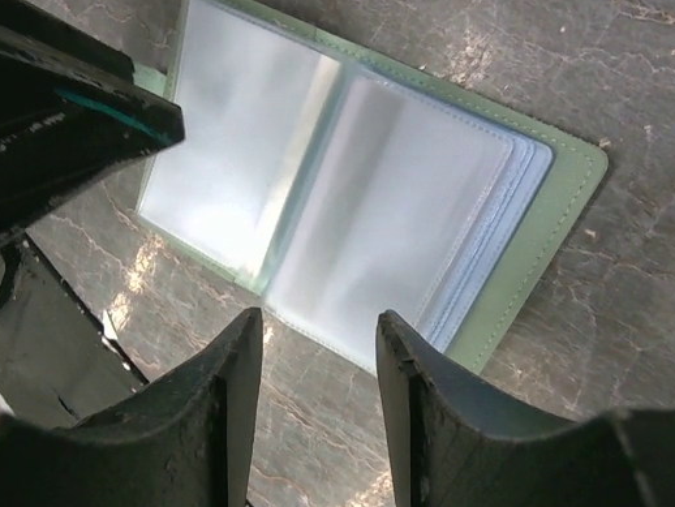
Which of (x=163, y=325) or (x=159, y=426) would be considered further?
(x=163, y=325)

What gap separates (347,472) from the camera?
0.701ft

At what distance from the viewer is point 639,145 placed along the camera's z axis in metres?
0.142

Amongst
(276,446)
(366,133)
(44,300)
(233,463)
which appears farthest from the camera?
(44,300)

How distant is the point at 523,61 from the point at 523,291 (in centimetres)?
6.9

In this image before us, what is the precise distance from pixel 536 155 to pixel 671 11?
47 mm

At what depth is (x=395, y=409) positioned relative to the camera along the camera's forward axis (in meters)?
0.109

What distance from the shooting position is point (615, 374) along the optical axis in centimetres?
15.7

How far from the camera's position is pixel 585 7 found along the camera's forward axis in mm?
141

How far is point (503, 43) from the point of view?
15.2cm

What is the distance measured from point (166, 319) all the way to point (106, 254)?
0.157ft

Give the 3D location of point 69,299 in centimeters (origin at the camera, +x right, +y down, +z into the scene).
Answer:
(-14.8, 2.5, 27.6)

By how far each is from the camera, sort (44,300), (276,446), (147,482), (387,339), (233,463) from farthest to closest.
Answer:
(44,300) → (276,446) → (387,339) → (233,463) → (147,482)

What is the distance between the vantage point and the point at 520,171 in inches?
6.14

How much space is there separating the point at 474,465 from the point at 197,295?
7.64 inches

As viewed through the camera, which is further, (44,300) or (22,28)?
(44,300)

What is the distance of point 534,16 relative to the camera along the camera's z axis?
0.147m

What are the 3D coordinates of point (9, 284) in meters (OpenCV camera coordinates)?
(-0.195, 0.019, 0.296)

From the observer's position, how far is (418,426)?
3.28 inches

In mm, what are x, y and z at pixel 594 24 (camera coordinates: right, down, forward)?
(70, -63, 141)

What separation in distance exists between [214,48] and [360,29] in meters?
0.057

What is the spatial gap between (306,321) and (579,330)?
0.095m
